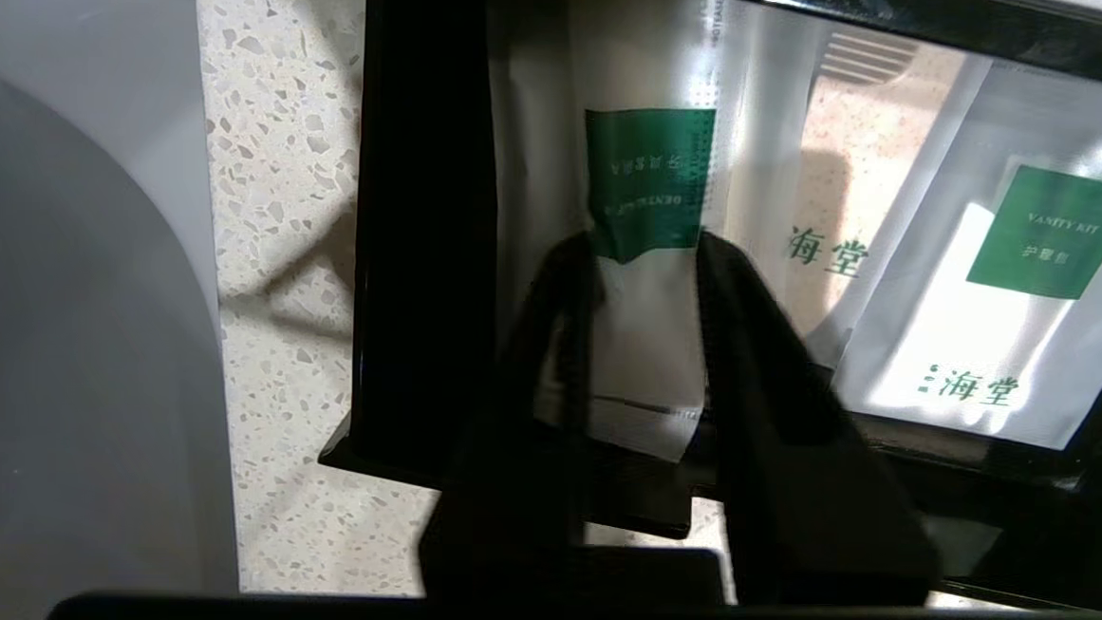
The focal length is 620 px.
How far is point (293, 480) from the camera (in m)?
0.22
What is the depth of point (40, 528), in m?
1.18
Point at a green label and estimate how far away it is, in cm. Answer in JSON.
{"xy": [1064, 215], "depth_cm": 13.5}
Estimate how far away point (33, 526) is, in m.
1.17
